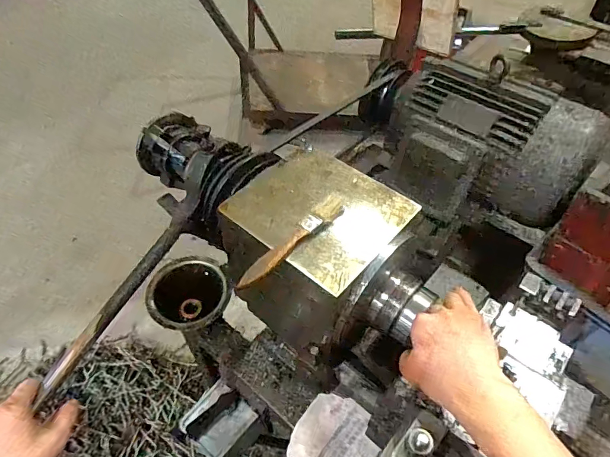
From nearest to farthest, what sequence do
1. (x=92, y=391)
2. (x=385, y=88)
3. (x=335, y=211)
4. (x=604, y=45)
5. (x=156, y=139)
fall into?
(x=335, y=211), (x=156, y=139), (x=385, y=88), (x=604, y=45), (x=92, y=391)

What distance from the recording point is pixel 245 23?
2428 millimetres

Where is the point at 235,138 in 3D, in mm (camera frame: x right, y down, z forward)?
(-376, -483, 2221)

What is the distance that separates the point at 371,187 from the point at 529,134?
0.275m

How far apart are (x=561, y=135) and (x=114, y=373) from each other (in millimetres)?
1251

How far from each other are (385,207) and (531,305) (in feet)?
0.794

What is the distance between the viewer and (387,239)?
0.435 metres

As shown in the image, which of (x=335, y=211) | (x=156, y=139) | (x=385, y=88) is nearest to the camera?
(x=335, y=211)

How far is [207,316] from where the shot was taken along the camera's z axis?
2.193ft

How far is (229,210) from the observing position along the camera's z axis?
45.8 centimetres

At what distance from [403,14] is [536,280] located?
62.3 centimetres

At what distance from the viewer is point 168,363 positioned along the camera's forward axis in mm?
1309

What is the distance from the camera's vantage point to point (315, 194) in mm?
472

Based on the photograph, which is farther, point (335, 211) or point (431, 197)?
point (431, 197)

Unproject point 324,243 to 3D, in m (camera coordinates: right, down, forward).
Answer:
(0.019, 0.015, 0.425)

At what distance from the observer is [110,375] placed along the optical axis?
1220 millimetres

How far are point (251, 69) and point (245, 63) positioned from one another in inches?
1.76

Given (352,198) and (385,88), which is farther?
(385,88)

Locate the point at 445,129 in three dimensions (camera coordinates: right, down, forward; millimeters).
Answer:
(206, -146, 612)

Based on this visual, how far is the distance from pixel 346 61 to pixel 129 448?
199.4 cm

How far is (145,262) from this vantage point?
502 millimetres

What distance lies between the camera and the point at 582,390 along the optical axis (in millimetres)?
487

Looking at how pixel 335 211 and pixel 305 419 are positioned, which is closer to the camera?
pixel 335 211
